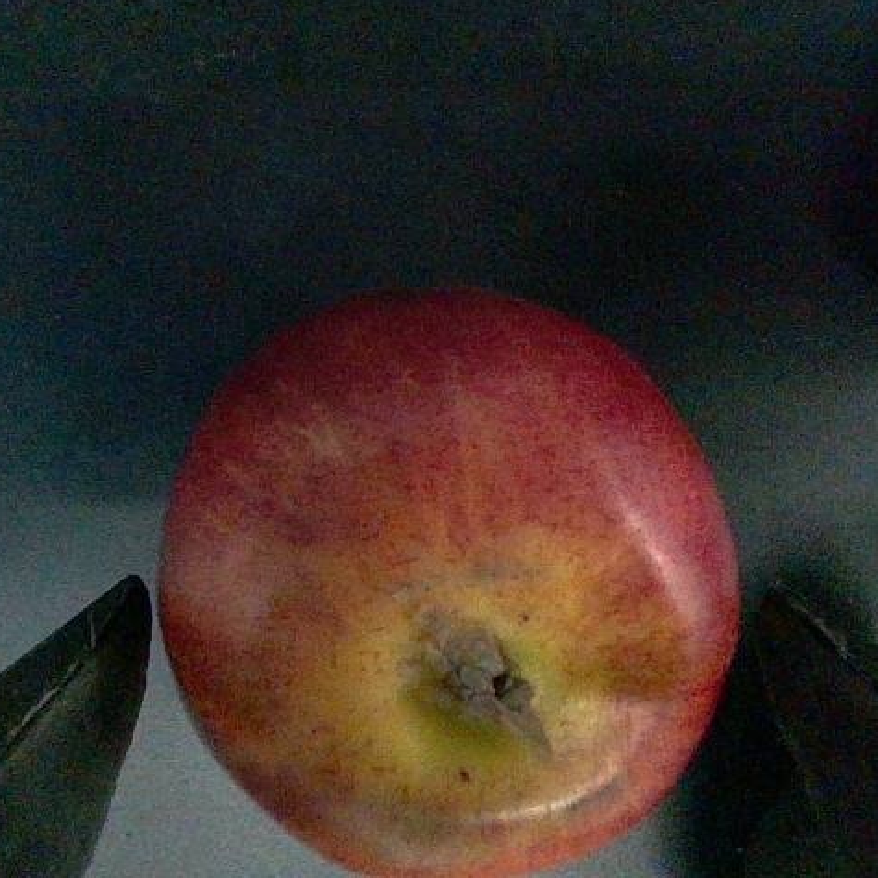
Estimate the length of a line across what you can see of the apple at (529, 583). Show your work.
Actual span ≈ 6.5 cm
Edges: (159, 583), (738, 583)
Span in the image = 738 − 159 = 579 px
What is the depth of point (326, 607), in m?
0.071
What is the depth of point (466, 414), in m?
0.074
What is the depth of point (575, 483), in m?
0.073
